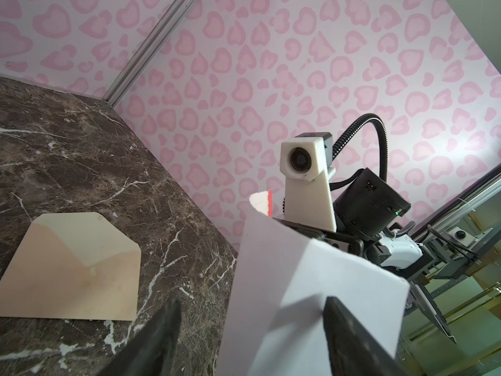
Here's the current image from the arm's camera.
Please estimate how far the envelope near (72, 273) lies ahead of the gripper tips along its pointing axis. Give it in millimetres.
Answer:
150 mm.
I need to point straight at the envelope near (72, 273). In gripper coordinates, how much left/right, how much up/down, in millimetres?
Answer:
243 mm left; 140 mm down.
